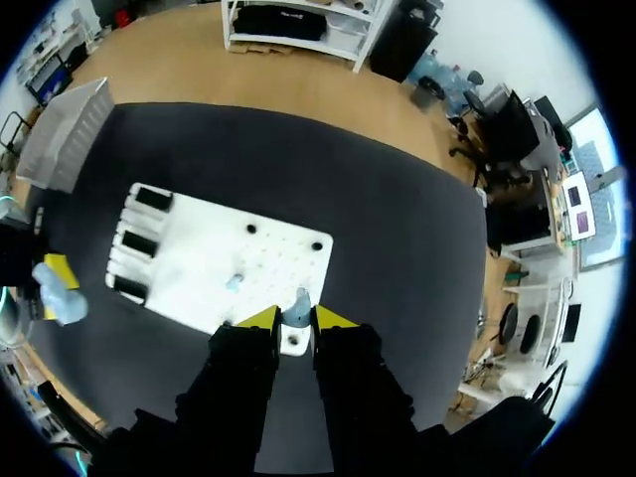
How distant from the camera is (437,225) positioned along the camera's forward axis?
304mm

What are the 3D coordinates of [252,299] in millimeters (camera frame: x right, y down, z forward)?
(-61, 79, 234)

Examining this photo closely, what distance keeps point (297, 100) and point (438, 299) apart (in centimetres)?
133.7

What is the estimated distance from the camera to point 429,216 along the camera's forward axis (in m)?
0.304

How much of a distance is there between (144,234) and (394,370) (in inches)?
15.98

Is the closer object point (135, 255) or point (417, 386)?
point (135, 255)

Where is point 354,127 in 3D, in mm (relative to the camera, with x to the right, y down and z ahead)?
(315, -664, 1195)

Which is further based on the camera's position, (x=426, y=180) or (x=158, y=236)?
(x=426, y=180)

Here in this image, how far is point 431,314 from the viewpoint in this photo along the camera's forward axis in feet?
0.897

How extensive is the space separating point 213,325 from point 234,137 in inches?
10.04

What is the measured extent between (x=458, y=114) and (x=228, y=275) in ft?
7.204

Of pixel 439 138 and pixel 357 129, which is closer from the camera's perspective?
pixel 357 129

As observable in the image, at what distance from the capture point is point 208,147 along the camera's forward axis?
26.2cm

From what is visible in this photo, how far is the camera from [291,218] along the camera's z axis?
264 mm

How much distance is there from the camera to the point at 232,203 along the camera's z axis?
25.4 cm

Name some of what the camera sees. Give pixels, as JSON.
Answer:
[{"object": "small pale earbud", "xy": [296, 309]}]

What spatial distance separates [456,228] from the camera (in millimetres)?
312

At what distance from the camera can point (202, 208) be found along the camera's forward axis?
24.2 centimetres
